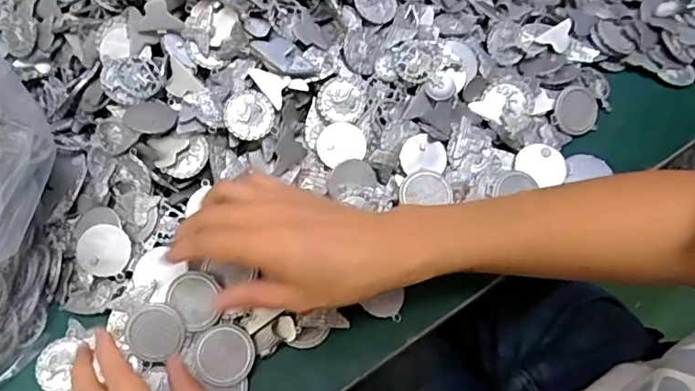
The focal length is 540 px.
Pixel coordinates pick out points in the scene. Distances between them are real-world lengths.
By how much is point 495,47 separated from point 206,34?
0.254m

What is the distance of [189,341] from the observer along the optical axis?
36.8cm

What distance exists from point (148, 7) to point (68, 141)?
0.134 m

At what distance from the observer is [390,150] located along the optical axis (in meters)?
0.421

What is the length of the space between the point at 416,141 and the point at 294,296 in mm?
177

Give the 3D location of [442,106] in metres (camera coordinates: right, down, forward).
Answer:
(0.077, -0.073, 0.443)

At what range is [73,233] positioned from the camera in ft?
1.282

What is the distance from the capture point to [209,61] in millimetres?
409

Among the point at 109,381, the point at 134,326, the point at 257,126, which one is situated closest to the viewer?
the point at 109,381

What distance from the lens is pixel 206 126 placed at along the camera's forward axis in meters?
0.393

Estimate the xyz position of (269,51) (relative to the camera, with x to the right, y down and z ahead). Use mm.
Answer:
(-59, -108, 400)

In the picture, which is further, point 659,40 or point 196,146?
point 659,40

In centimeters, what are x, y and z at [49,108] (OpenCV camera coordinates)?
(-25.3, -7.3, 43.9)

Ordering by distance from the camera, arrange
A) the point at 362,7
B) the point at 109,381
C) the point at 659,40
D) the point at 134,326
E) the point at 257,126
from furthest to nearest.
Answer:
the point at 659,40 → the point at 362,7 → the point at 257,126 → the point at 134,326 → the point at 109,381

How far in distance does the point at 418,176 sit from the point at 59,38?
32.3cm

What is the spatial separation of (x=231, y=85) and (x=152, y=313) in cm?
17.7

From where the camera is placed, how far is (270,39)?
41.0 centimetres

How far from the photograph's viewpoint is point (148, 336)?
1.194 feet

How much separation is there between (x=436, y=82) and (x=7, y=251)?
0.332m

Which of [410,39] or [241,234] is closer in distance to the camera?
[241,234]

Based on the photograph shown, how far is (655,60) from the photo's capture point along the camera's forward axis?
50.4cm

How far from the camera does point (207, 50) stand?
0.407m

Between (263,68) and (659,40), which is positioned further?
(659,40)
